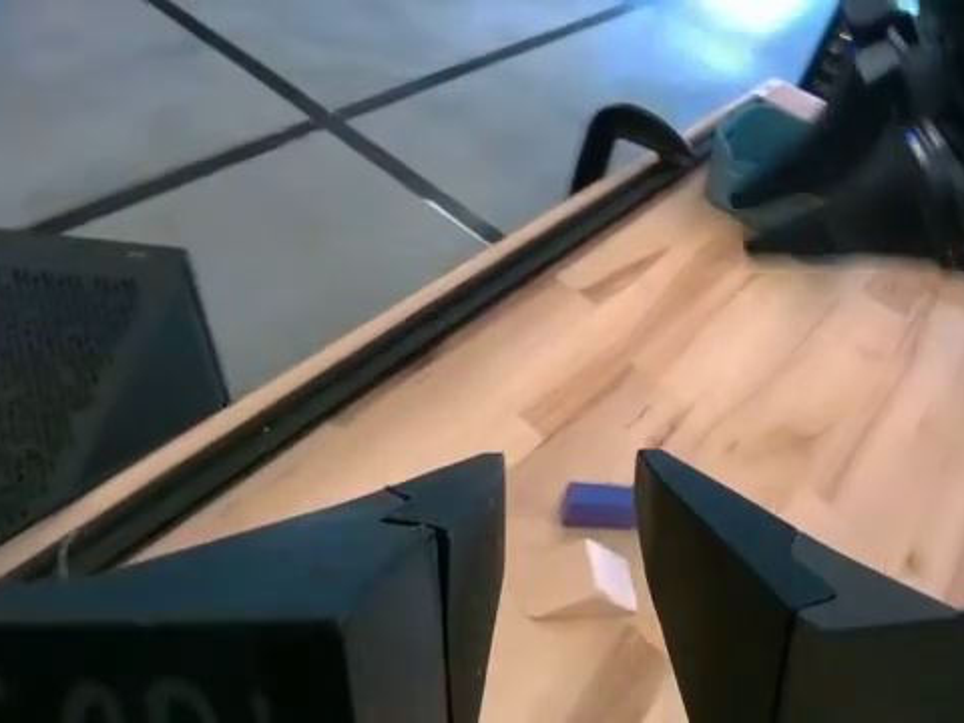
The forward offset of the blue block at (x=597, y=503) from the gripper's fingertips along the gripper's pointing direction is 8.1 inches.
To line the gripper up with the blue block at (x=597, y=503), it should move 1.4 inches to the right and 5.1 inches down.
